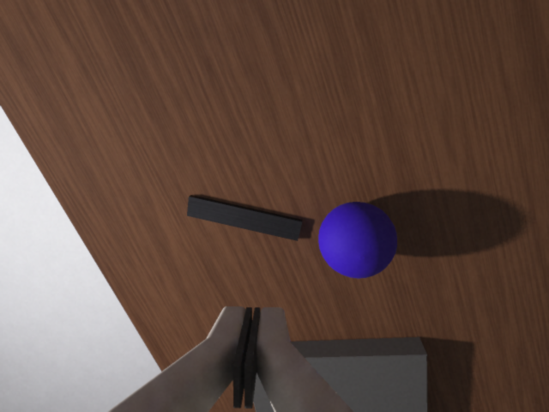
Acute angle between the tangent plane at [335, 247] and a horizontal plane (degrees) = 38
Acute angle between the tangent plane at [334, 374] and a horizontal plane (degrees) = 0
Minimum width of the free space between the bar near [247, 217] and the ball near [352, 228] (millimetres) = 19
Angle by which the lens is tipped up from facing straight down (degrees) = 20
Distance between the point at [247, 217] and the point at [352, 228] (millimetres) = 91
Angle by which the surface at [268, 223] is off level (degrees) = 0
